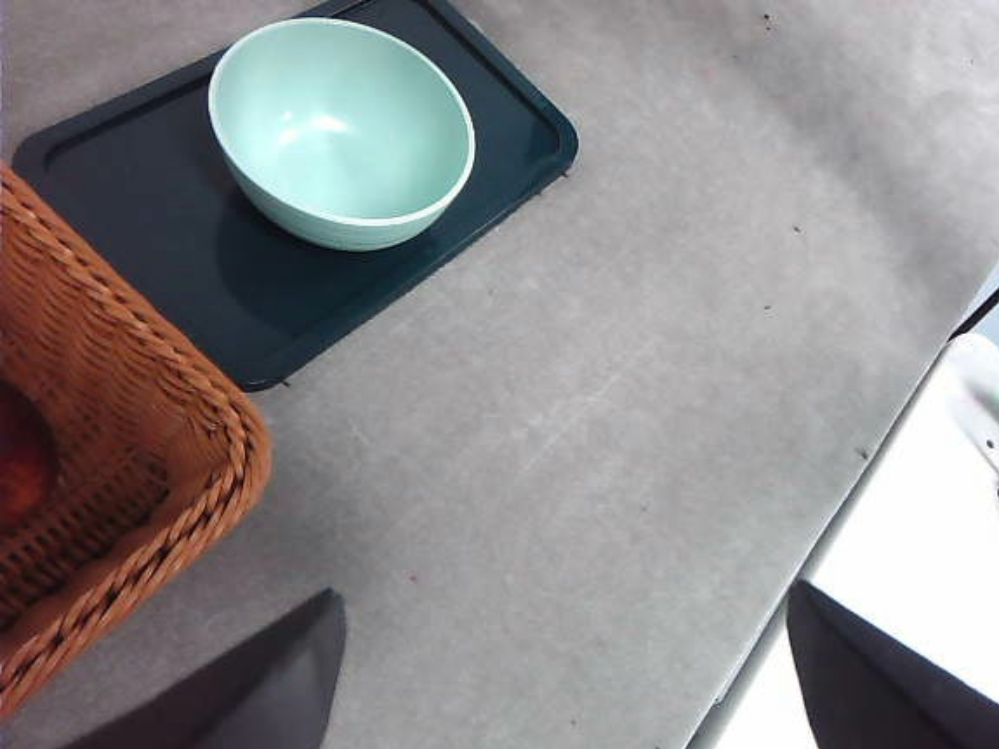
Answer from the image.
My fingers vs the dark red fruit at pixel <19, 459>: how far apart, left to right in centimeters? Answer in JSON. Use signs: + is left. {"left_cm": 19.0}
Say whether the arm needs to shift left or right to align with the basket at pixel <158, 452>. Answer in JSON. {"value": "left"}
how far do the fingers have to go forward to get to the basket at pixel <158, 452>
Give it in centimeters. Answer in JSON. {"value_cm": 19.4}
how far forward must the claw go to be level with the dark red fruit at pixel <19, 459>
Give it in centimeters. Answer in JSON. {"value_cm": 14.6}
